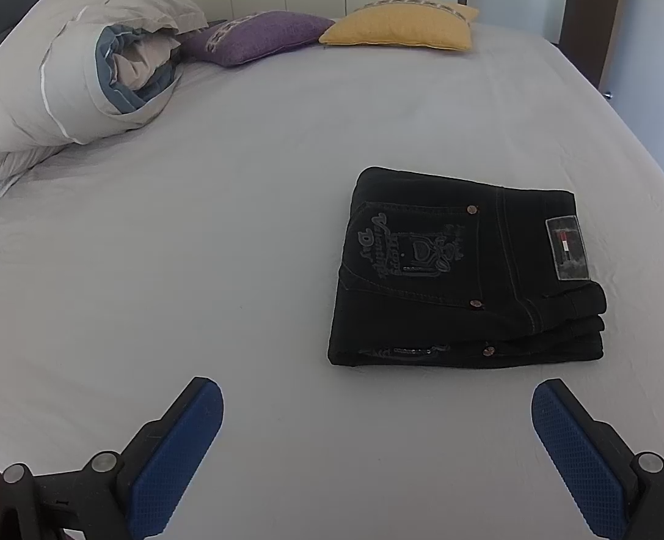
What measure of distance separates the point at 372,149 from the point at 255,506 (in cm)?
51.5

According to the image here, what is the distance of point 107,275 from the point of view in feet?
1.474

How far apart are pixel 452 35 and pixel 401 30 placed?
15.1 centimetres

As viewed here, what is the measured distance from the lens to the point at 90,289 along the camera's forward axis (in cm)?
43.6

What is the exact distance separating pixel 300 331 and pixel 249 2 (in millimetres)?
2600

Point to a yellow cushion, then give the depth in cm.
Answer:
(401, 27), 92.2 cm

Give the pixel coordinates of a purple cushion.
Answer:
(260, 36)

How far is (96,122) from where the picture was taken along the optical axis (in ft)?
2.342

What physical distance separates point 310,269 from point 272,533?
267mm

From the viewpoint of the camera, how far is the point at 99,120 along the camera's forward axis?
713 mm

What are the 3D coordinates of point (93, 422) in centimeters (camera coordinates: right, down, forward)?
(-25.2, 15.0, 30.6)

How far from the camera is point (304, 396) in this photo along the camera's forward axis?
1.006ft

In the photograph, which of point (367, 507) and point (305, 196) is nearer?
point (367, 507)

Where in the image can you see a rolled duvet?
[83, 70]

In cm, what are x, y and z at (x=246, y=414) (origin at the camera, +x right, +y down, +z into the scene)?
(-7.6, 12.2, 30.0)

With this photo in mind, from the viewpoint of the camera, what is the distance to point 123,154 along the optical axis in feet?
2.304

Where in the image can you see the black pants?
(465, 271)

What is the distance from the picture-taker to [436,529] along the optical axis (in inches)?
8.50

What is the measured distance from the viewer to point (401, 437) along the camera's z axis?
0.888 feet

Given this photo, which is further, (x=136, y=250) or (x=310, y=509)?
(x=136, y=250)

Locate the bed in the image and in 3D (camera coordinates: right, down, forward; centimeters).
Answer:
[205, 259], at (-15.5, -1.3, 44.0)

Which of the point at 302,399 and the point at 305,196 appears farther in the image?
the point at 305,196
